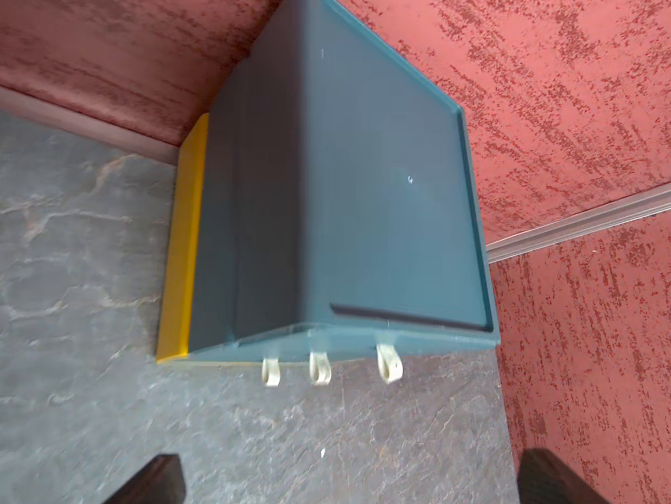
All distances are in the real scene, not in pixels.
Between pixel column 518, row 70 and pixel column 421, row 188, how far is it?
They're about 0.175 m apart.
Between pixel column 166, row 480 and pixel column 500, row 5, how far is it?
They're about 0.335 m apart.
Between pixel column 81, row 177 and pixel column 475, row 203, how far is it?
They're about 0.339 m apart.
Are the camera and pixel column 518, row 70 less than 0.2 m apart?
no
